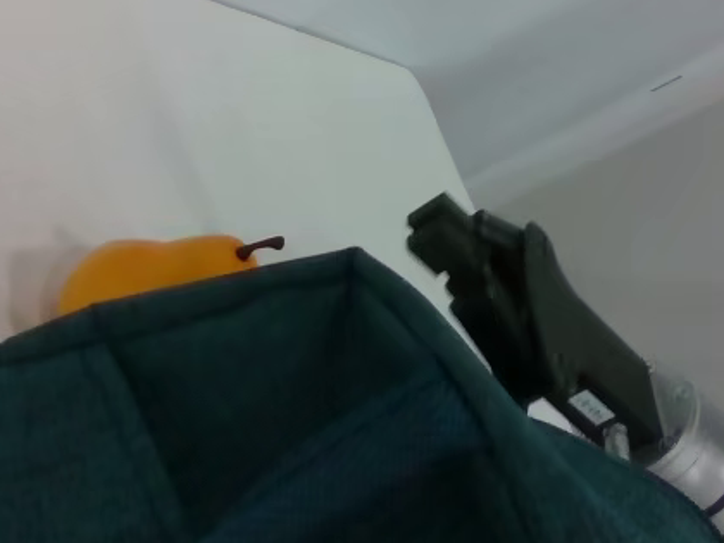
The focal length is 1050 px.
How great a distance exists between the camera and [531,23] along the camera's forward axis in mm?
894

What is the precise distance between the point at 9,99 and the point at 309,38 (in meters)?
0.329

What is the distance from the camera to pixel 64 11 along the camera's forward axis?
50.2 centimetres

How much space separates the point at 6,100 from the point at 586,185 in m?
1.246

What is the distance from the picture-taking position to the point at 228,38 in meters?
0.635

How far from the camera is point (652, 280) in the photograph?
1.590 meters

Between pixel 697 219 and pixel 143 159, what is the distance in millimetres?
1196

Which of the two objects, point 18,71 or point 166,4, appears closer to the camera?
point 18,71

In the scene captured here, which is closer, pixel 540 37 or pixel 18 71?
pixel 18 71

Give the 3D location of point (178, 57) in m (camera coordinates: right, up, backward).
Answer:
(-0.101, 0.118, -0.576)

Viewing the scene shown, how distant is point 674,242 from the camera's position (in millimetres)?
1567

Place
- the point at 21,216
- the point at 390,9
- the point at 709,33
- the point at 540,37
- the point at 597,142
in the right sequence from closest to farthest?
1. the point at 21,216
2. the point at 390,9
3. the point at 540,37
4. the point at 709,33
5. the point at 597,142

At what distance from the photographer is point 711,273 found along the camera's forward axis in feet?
5.120

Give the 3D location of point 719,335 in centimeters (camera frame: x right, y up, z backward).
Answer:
(53.4, -9.5, -157.5)

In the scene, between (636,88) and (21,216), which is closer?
(21,216)

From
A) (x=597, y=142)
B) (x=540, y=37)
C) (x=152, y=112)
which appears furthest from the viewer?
(x=597, y=142)

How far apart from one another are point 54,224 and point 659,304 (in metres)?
1.292

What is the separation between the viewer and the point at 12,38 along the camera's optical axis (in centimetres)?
46.2

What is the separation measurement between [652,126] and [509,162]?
9.93 inches

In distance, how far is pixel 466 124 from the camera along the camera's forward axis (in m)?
1.137

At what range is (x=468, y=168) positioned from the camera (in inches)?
52.59

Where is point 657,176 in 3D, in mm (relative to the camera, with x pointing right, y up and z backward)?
(437, 141, -1552)

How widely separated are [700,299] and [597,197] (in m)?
0.215
